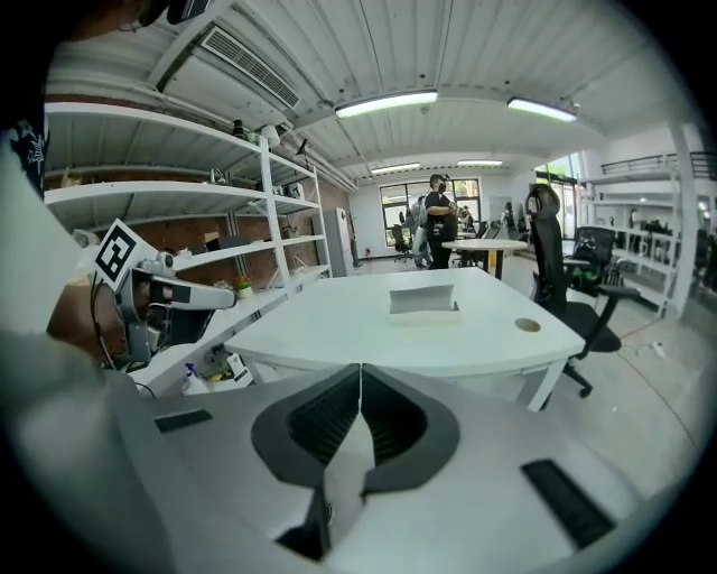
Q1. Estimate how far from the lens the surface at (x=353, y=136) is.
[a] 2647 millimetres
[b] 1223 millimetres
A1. a

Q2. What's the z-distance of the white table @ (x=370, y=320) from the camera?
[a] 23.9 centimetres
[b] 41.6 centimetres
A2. b

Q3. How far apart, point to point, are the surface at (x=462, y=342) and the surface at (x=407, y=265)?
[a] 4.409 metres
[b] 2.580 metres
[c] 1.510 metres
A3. a

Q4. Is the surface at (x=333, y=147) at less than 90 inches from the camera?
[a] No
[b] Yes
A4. a

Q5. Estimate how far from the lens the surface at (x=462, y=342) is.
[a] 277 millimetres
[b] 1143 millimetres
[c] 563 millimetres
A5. a

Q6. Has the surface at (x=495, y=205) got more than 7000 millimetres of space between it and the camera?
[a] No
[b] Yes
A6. a

